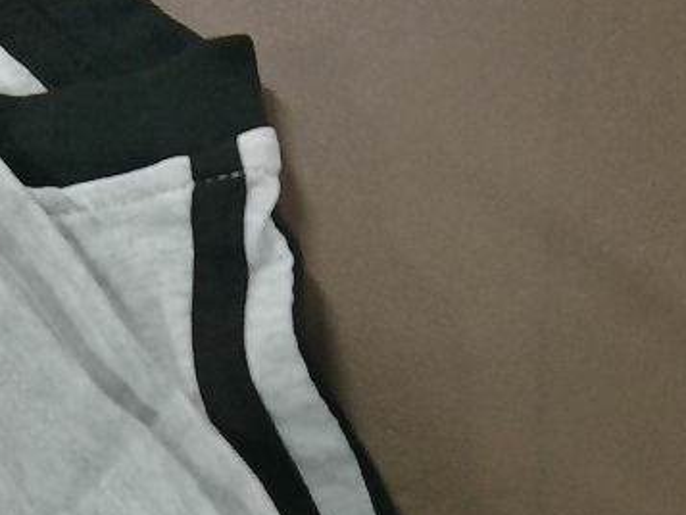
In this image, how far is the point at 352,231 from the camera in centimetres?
18.0

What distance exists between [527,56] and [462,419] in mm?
72

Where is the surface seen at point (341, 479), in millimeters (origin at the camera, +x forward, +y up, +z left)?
(165, -41, 0)

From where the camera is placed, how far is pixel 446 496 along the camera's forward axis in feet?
0.554

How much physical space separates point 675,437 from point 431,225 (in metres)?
0.059

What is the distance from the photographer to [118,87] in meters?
0.183

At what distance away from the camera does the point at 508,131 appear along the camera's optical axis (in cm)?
18.0

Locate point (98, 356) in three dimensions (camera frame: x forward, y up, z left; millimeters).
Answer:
(175, -20, 49)

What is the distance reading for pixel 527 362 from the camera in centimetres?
17.2

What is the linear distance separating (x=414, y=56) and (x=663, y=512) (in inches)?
3.88

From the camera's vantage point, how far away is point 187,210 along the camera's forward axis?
0.178 m

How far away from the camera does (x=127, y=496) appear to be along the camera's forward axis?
0.169m

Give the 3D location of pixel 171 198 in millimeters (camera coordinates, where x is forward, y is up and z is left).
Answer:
(179, 12, 35)

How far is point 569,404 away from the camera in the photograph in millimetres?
169

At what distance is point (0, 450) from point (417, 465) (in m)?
0.084

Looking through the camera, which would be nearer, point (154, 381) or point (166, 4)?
point (154, 381)

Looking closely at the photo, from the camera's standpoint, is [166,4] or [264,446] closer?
[264,446]

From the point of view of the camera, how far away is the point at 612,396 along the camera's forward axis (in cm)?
16.9

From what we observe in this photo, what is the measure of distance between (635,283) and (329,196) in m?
0.060

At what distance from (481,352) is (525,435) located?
1.7 cm
